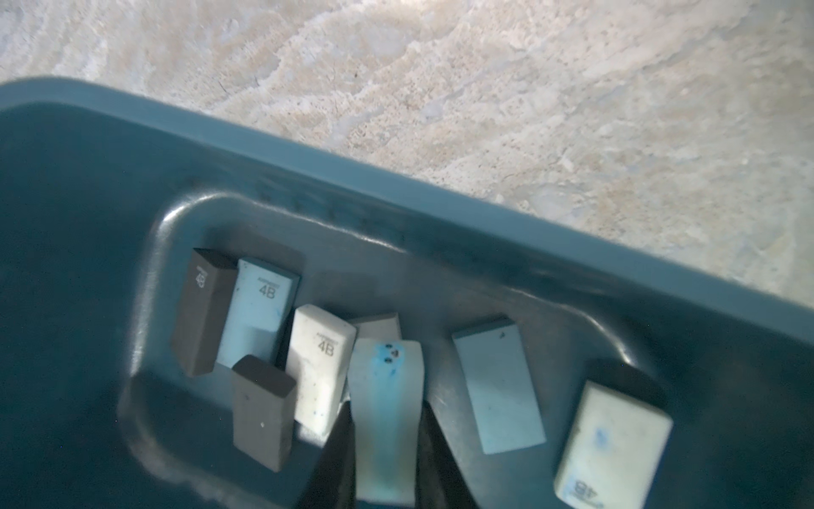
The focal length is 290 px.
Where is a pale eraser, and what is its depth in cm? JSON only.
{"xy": [386, 445], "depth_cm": 8.1}
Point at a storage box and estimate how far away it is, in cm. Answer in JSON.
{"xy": [87, 176], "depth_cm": 9.4}
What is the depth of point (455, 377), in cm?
12.1
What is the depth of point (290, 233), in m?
0.124
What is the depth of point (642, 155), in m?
0.110
